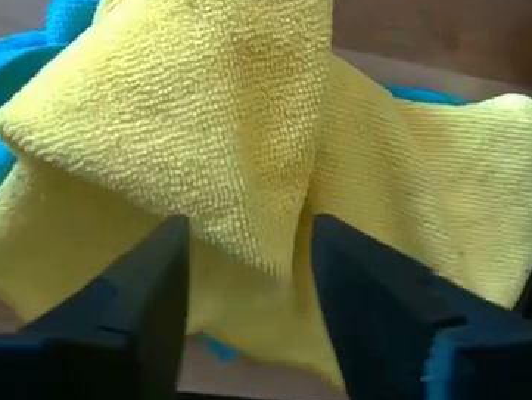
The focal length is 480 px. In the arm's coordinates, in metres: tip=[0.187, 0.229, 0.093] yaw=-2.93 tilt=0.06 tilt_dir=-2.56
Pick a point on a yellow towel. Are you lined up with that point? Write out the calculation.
Yellow towel: at (198, 114)
Going straight down, the gripper lands at: (241, 178)
Error right in the image ≈ -0.012 m
Error up in the image ≈ 0.019 m
Image right, in the arm's axes = (cos(yaw), sin(yaw)) = (cos(-2.93), sin(-2.93)) = (-0.978, -0.210)
Image up, in the arm's axes = (-sin(yaw), cos(yaw)) = (0.210, -0.978)
Move = error right × image right + error up × image up = -0.012 × (-0.978, -0.210) + 0.019 × (0.210, -0.978) = (0.016, -0.016) m
Target = tip + move = (0.187, 0.229) + (0.016, -0.016) = (0.203, 0.213) m
Length of the move = √(0.016² + (-0.016)²) = 0.023 m
Lined up (within 0.02 m)? 0.023 ≥ 0.02, so no
